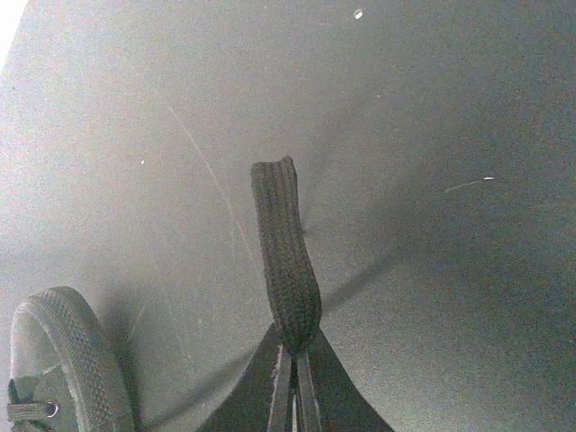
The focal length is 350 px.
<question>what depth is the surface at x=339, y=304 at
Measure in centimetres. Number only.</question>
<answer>13.5</answer>
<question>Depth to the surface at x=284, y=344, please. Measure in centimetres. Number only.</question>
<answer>7.9</answer>
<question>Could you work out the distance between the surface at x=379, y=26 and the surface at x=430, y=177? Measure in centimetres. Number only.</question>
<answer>6.4</answer>
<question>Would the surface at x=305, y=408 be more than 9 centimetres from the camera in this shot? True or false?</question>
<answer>False.</answer>
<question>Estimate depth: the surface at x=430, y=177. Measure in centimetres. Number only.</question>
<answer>11.8</answer>
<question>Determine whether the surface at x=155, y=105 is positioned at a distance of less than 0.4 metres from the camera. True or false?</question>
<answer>True.</answer>
